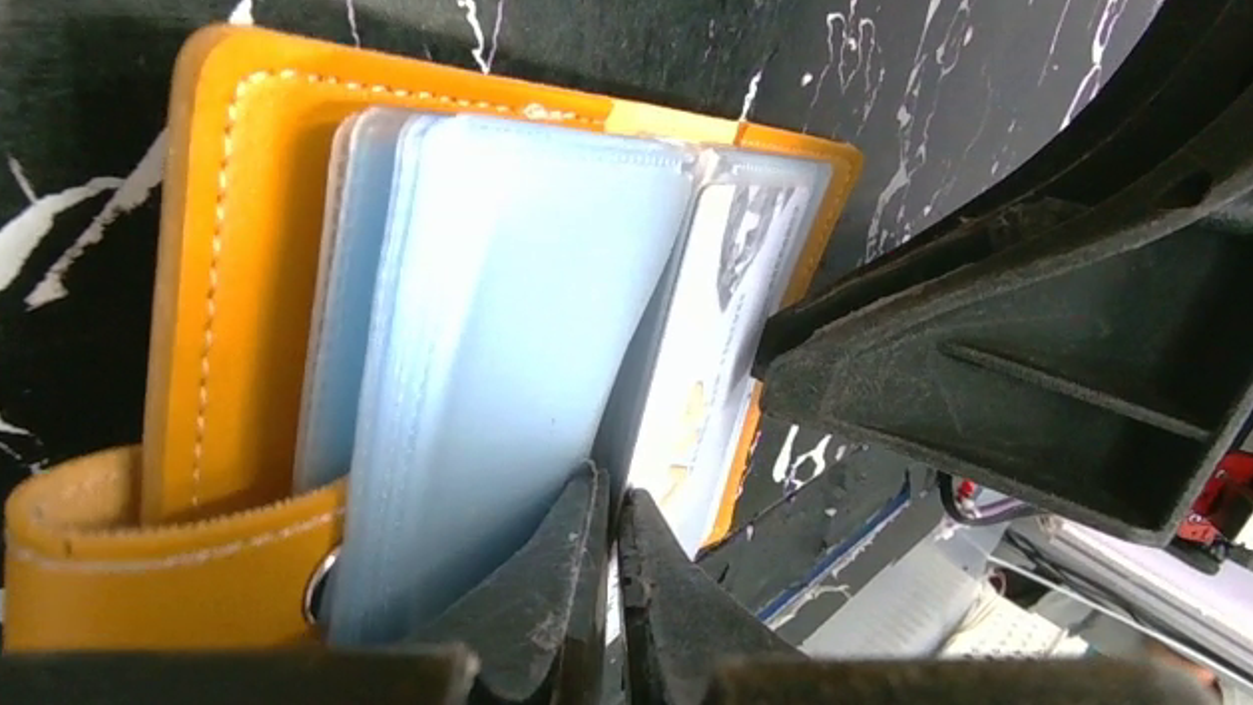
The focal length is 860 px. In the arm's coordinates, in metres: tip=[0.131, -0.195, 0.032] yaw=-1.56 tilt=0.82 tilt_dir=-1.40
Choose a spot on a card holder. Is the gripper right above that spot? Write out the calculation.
Card holder: pixel (166, 538)
Going straight down, the gripper lands at: (534, 433)
Gap right in the image ~ -0.062 m
Gap up in the image ~ 0.054 m (as if seen from straight overhead; perspective puts the point's pixel below the landing spot)
Image right, in the arm's axes = (cos(yaw), sin(yaw)) = (cos(-1.56), sin(-1.56)) = (0.011, -1.000)
Image up, in the arm's axes = (-sin(yaw), cos(yaw)) = (1.000, 0.011)
Move = gap right * image right + gap up * image up = -0.062 * (0.011, -1.000) + 0.054 * (1.000, 0.011) = (0.053, 0.063) m
Goal = tip + move = (0.131, -0.195) + (0.053, 0.063) = (0.184, -0.132) m
Length of the move = sqrt(0.053**2 + 0.063**2) = 0.082 m
Lined up (within 0.02 m)? 0.082 >= 0.02, so no
